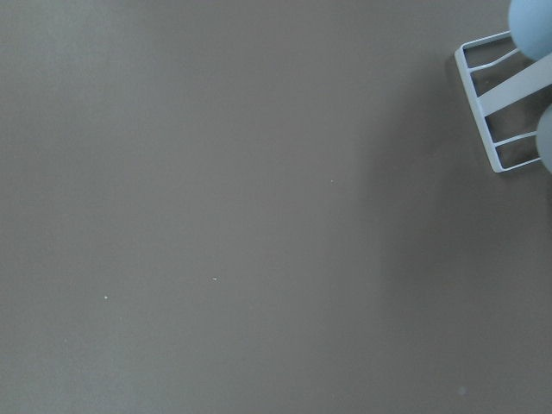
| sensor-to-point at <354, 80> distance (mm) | 408 |
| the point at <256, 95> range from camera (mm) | 407 |
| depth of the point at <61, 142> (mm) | 405 |
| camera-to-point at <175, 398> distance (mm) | 392 |
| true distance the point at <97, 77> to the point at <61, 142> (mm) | 76 |
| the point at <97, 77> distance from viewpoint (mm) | 408 |
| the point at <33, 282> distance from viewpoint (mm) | 398 |
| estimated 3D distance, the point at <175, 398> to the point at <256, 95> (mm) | 312 |
